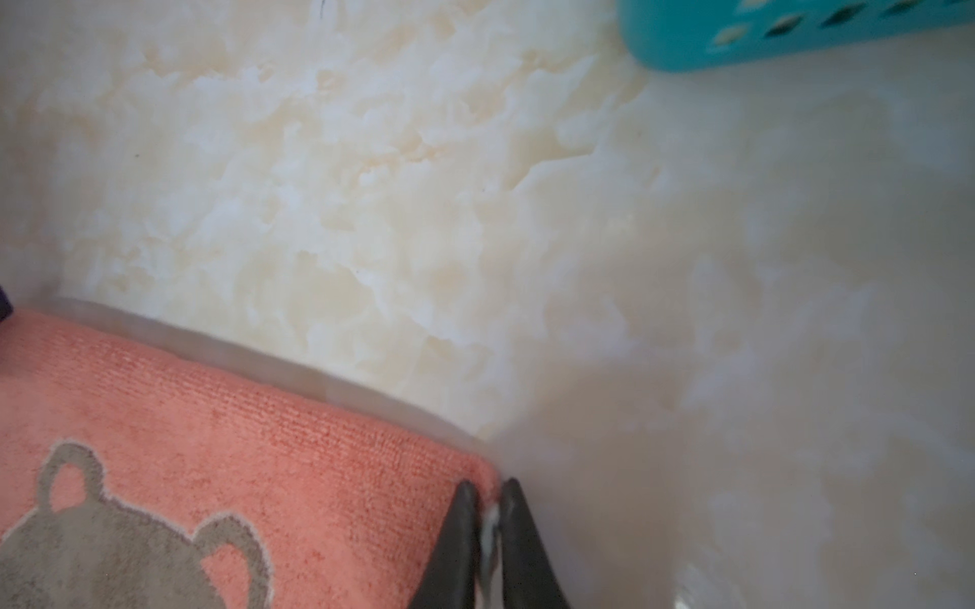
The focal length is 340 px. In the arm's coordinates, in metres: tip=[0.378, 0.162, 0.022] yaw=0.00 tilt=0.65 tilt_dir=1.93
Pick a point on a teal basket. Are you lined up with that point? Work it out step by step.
Teal basket: pixel (739, 28)
Spot straight below the gripper: (482, 495)
Gap right in the picture ≈ 0.067 m
Gap up in the picture ≈ 0.109 m
Picture right, in the arm's axes = (cos(yaw), sin(yaw)) = (cos(0.00), sin(0.00)) = (1.000, 0.000)
Picture up, in the arm's axes = (-sin(yaw), cos(yaw)) = (0.000, 1.000)
Move = gap right · picture right + gap up · picture up = 0.067 · (1.000, 0.000) + 0.109 · (0.000, 1.000) = (0.067, 0.109) m
Target = tip + move = (0.378, 0.162) + (0.067, 0.109) = (0.445, 0.271) m
Distance to move = √(0.067² + 0.109²) = 0.128 m
Lined up (within 0.02 m)? 0.128 ≥ 0.02, so no
